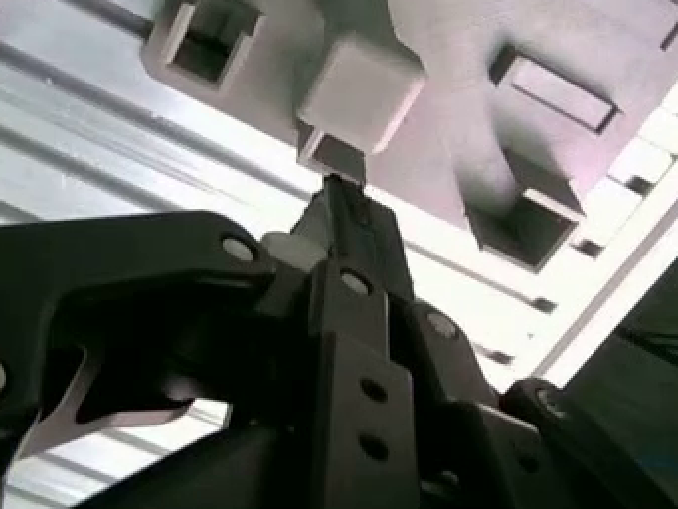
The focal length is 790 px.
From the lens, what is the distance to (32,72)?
0.359 metres

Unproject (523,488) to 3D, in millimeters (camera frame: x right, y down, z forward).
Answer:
(21, 26, 89)

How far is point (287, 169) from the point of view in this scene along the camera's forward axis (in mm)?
387

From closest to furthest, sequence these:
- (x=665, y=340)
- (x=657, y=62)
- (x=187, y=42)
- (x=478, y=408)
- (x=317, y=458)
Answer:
1. (x=317, y=458)
2. (x=478, y=408)
3. (x=187, y=42)
4. (x=657, y=62)
5. (x=665, y=340)

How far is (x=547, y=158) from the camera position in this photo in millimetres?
378

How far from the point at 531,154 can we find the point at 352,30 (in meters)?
0.187

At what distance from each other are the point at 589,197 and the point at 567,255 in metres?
0.033

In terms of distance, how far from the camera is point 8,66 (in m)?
0.358

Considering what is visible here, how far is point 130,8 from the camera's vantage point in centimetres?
34.7

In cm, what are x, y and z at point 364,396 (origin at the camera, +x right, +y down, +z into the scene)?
(0.3, 1.7, 9.2)

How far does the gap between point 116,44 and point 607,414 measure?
1.386 m

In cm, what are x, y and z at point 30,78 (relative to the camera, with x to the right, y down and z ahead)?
(-14.4, -8.2, 36.1)

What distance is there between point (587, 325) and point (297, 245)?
330 millimetres

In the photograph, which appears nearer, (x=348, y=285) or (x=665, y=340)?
(x=348, y=285)

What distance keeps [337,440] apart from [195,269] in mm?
35

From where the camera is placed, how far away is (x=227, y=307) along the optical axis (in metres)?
0.111

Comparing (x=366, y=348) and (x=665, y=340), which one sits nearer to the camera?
(x=366, y=348)

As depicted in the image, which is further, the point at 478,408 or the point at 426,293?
the point at 426,293

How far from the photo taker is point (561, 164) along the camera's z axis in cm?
38.0

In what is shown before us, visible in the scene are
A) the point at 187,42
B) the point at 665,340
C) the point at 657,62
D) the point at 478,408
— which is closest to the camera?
the point at 478,408

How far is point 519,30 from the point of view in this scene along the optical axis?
34.8cm

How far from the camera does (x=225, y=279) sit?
10.8cm

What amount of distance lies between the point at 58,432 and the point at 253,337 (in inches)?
1.17
